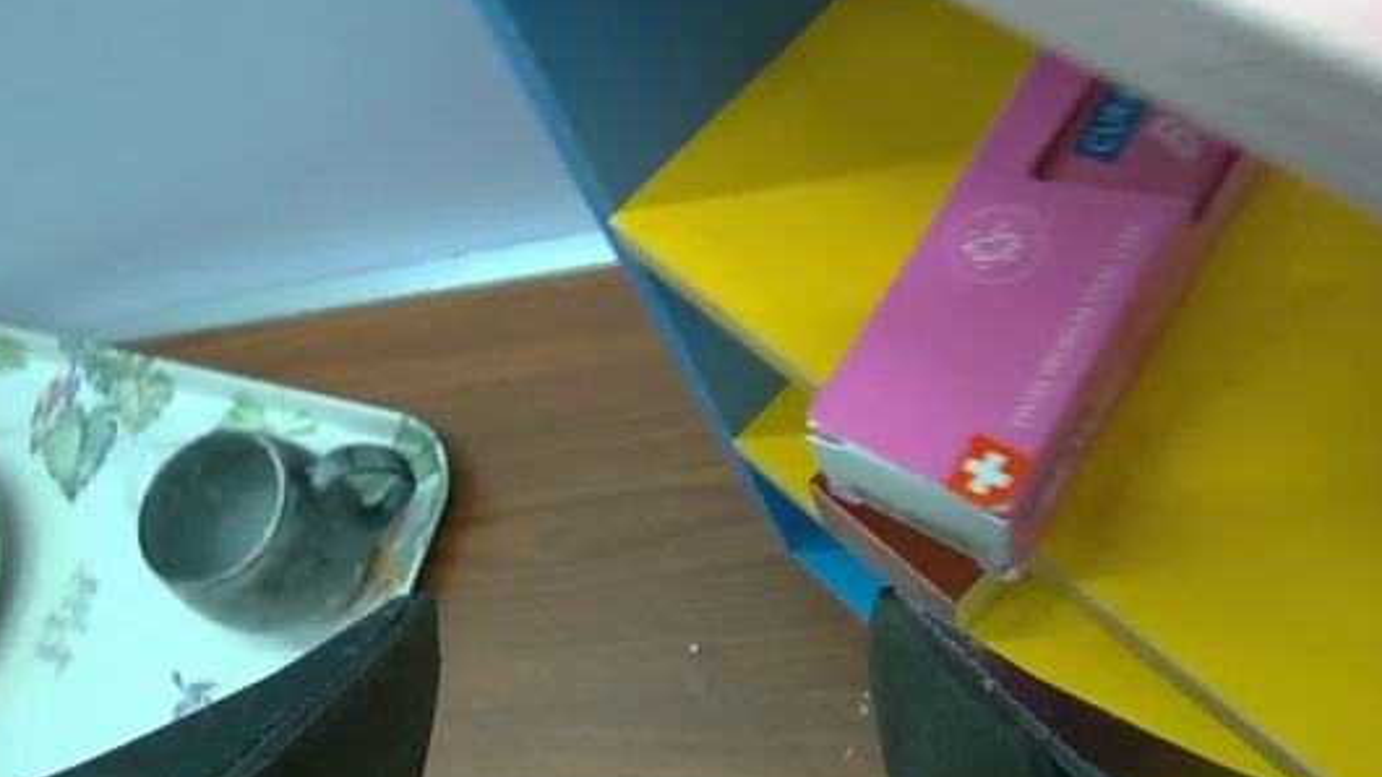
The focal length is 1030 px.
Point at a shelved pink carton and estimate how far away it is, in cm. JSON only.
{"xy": [1031, 319], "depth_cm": 16.5}
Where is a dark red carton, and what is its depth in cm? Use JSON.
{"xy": [900, 559], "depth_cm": 28.8}
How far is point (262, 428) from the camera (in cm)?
59.4
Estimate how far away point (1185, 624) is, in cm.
17.4
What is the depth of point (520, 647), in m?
0.51
